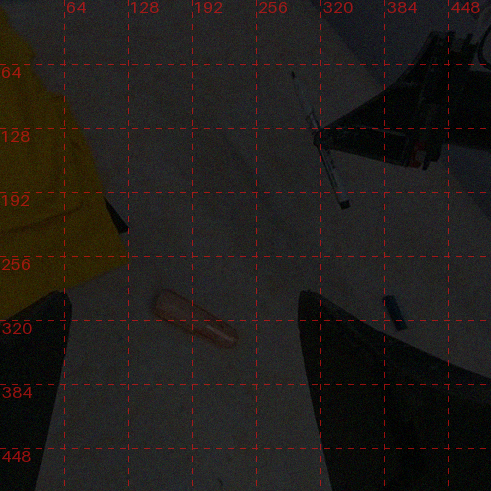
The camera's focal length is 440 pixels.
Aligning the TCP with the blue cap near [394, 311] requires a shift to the right.
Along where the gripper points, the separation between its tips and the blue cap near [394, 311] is 19 cm.
